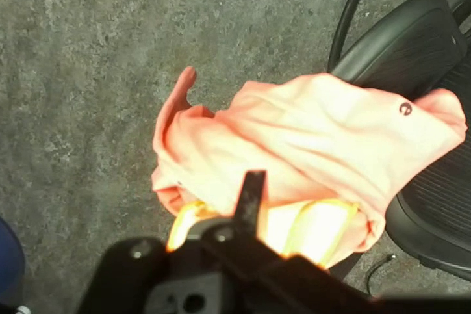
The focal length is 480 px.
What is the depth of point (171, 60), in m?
1.467
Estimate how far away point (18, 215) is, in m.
1.923
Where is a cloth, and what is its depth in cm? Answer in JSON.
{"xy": [321, 231], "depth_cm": 35.2}
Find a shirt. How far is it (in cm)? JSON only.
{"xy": [325, 140], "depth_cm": 36.1}
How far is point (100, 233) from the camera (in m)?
1.855
